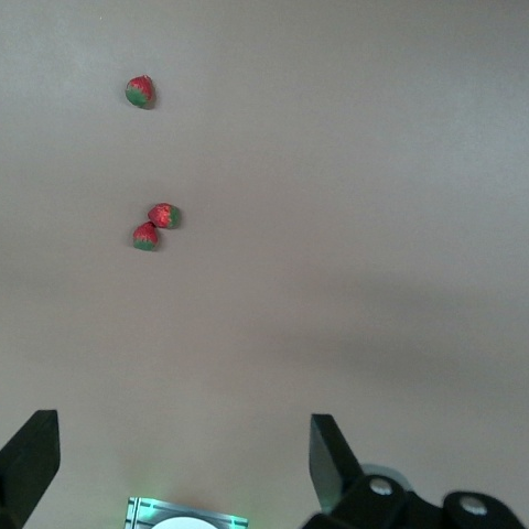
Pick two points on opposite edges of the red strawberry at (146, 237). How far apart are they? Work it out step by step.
Physical span ≈ 3.6 cm
Opposite edges: (146, 223), (146, 250)
Span in pixels = 250 - 223 = 27 px
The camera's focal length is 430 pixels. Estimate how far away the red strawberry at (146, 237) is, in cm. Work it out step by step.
Depth = focal length * physical span / span in pixels = 430 * 3.6 / 27 = 57.3 cm
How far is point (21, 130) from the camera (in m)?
0.544
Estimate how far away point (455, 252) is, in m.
0.554
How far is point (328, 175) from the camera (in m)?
0.538
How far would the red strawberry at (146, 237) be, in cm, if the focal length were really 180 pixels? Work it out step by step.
Depth = focal length * physical span / span in pixels = 180 * 3.6 / 27 = 24.0 cm
